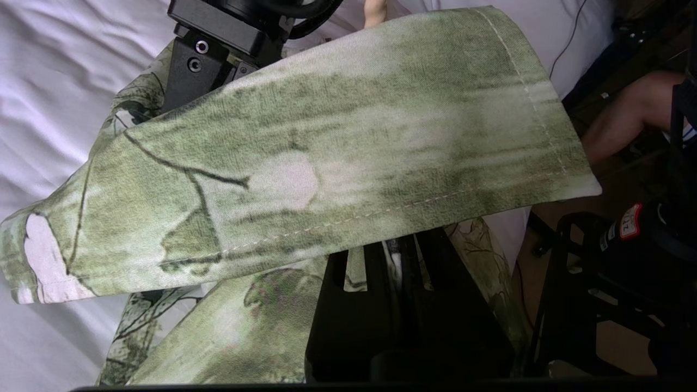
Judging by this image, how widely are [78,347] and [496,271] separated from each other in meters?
0.339

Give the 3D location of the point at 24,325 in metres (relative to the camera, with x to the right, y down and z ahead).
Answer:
(-0.177, 0.068, 0.194)

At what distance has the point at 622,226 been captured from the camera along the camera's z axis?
0.368 meters

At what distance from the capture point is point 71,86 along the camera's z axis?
0.282 metres

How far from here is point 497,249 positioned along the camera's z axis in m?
0.365

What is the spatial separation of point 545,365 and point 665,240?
16.4 cm

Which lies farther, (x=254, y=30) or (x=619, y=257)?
(x=619, y=257)

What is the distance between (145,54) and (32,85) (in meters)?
0.095

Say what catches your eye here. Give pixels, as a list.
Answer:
- shirt (338, 163)

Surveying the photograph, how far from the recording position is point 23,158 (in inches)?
9.64

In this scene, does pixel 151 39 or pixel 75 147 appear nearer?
pixel 75 147

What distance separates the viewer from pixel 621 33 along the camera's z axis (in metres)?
0.913

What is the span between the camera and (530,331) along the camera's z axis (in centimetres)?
34.8

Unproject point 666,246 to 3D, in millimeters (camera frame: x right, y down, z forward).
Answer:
(300, 41, 325)

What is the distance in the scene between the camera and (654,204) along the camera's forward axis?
347 millimetres

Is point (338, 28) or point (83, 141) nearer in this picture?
point (83, 141)

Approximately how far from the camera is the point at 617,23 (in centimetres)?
91.2

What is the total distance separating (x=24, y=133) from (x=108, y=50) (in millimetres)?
110
